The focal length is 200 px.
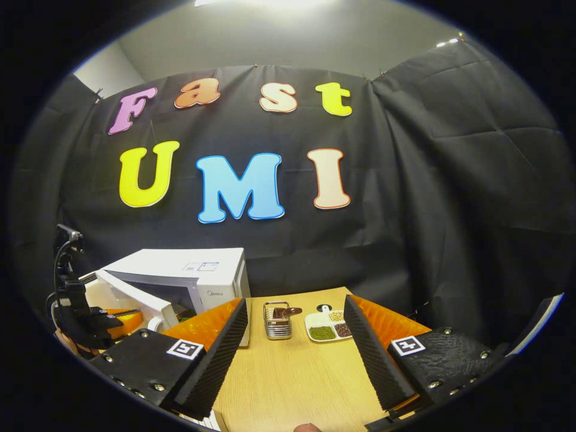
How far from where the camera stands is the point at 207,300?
1.140 feet

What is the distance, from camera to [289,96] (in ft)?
2.580

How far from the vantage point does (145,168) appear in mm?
650

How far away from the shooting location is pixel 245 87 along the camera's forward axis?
0.745m

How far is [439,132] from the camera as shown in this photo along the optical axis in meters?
0.516

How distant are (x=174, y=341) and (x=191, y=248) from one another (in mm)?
722

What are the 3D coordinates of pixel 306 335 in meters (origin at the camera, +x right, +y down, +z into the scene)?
(0.049, 0.368, 0.428)

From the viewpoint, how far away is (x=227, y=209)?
733 mm

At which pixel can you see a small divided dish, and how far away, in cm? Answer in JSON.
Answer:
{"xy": [329, 327], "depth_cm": 43.4}

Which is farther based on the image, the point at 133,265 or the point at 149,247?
the point at 149,247

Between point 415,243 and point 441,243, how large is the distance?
0.137 meters

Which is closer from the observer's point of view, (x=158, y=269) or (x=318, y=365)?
(x=318, y=365)

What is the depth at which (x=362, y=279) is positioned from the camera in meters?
0.795

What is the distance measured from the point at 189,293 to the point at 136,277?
0.493 feet

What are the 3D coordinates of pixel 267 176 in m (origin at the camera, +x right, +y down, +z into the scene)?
(-0.085, -0.185, 0.767)

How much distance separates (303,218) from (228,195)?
325 millimetres

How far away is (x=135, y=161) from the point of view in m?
0.633

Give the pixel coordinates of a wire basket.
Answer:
(277, 320)
